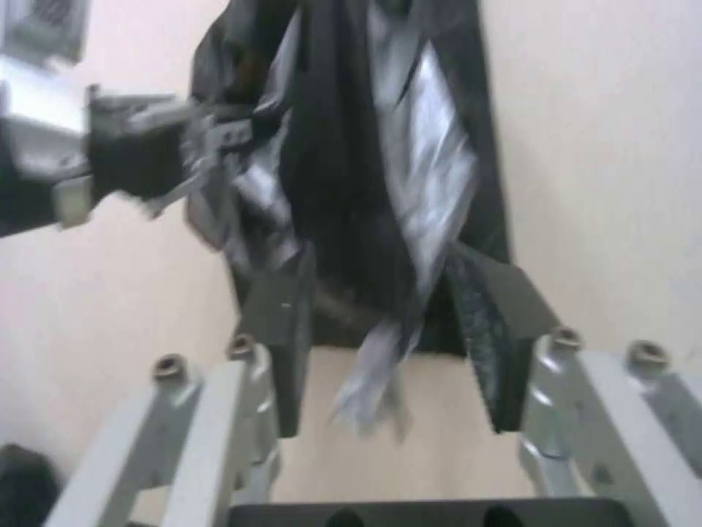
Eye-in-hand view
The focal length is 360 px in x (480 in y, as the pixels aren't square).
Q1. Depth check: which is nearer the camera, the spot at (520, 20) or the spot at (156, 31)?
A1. The nearer one is the spot at (520, 20).

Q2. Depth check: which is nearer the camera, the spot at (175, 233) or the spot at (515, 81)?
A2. The nearer one is the spot at (515, 81).

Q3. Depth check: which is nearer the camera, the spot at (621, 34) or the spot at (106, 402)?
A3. The nearer one is the spot at (621, 34).

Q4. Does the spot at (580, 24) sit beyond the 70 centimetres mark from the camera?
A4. No.

